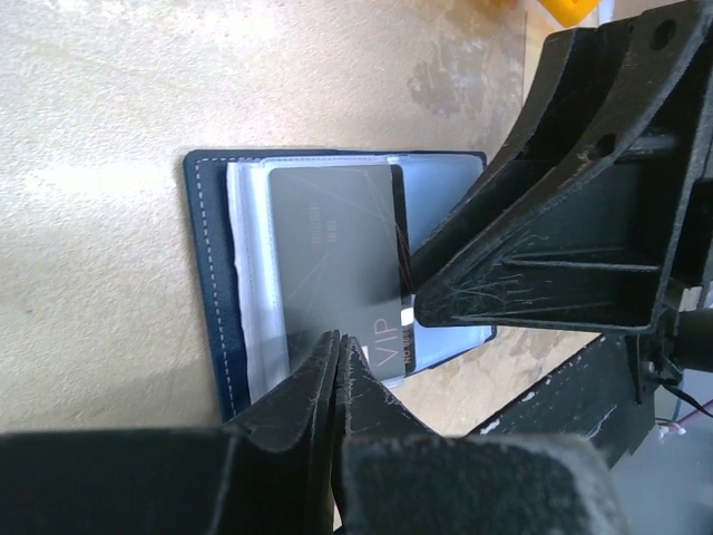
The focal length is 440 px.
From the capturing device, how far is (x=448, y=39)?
0.218 metres

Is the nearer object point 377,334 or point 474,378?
point 377,334

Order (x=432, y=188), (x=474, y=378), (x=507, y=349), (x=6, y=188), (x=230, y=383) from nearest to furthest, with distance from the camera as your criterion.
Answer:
(x=6, y=188) → (x=230, y=383) → (x=432, y=188) → (x=474, y=378) → (x=507, y=349)

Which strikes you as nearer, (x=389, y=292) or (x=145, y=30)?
(x=145, y=30)

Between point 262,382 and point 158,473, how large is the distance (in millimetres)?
126

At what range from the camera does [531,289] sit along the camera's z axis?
6.04 inches

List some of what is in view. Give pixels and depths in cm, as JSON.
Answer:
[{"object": "grey card", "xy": [329, 234], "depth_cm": 16.0}, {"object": "wallet", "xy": [207, 268], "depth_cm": 14.2}]

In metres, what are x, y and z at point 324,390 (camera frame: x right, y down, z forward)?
(-0.008, 0.026, 0.094)

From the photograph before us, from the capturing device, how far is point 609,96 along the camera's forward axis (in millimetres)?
134

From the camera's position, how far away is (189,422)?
14.3 centimetres

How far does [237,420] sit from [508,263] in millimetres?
105

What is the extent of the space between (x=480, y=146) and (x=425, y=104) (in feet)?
0.155

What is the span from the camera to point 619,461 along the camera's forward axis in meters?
0.372

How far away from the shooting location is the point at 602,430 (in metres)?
0.345

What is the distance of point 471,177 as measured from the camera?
214mm

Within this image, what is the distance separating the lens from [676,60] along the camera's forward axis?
11.7cm

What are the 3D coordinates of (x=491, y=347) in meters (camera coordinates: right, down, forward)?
(0.075, 0.044, 0.253)

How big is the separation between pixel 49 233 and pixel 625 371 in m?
0.420
